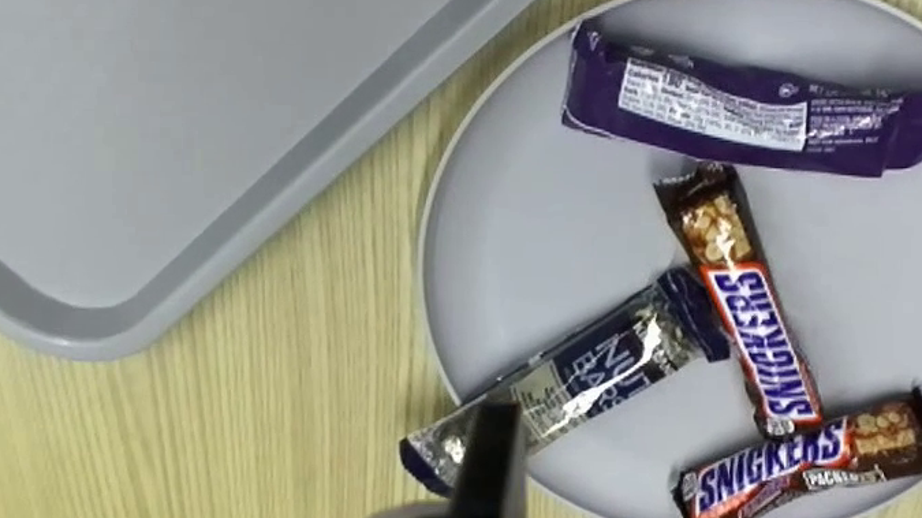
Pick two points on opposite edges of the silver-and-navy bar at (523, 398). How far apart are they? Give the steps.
Real span ≈ 15.7 cm
Endpoints: (401, 458), (711, 307)
Span in pixels = sqrt((711 - 401)^2 + (458 - 307)^2) = 345 px
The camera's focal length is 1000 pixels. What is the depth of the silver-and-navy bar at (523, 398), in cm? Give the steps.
Distance = focal length * real span / span in pixels = 1000 * 15.7 / 345 = 45.5 cm
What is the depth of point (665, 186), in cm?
39.4
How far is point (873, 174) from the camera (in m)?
0.387
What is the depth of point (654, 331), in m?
0.425
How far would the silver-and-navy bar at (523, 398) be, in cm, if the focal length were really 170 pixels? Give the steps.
Distance = focal length * real span / span in pixels = 170 * 15.7 / 345 = 7.7 cm
